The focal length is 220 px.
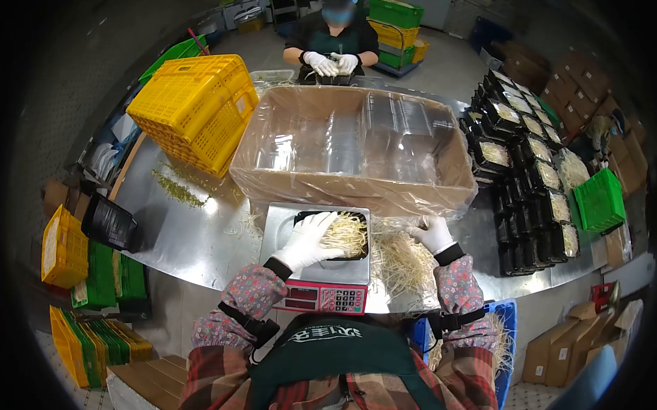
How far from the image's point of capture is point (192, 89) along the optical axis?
1.666 ft

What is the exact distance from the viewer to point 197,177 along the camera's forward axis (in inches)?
31.16

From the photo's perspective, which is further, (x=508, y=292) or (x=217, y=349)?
(x=508, y=292)

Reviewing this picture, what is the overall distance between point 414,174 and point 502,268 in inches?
20.97

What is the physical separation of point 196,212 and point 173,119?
1.258 feet

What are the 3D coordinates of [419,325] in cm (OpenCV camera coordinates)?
(27.8, 37.6, 54.5)

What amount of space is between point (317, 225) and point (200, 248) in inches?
18.96

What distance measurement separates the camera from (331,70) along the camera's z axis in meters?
0.780

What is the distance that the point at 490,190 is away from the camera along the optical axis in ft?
2.424

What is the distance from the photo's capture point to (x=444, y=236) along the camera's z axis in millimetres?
395

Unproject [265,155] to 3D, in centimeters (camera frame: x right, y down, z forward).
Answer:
(-24.4, -19.0, 78.9)

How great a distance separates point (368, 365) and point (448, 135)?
783mm

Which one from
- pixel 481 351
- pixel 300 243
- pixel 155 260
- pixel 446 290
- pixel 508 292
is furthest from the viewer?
pixel 155 260

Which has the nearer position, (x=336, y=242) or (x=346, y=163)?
(x=336, y=242)

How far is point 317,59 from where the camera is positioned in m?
0.782

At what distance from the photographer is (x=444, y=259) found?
0.394 meters

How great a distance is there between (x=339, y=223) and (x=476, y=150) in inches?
23.40

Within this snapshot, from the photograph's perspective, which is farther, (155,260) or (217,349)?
(155,260)

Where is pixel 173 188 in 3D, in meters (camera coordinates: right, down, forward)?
(-0.687, -0.071, 0.770)

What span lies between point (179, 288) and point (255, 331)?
145.7 centimetres

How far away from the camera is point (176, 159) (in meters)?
0.833

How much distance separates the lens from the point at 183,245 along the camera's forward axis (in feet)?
2.203

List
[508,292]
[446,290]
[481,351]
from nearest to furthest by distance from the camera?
[481,351], [446,290], [508,292]
